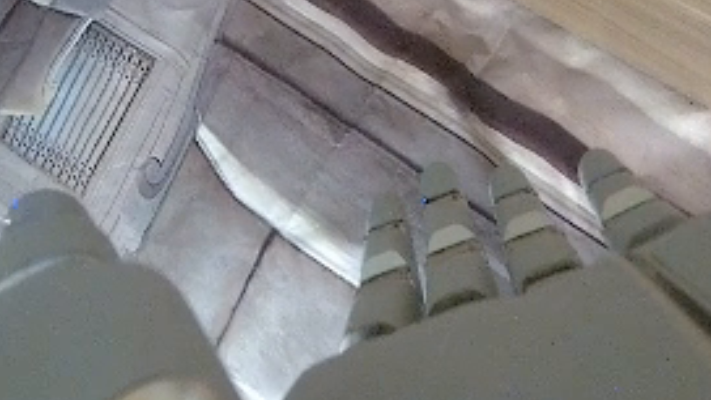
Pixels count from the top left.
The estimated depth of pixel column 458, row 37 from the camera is 59.4 cm.
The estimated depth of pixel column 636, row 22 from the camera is 44.3 cm.
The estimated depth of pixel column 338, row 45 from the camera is 60.4 cm.
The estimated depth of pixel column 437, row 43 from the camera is 59.4 cm.
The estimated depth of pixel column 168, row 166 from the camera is 70.2 cm.
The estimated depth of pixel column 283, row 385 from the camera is 59.4 cm.
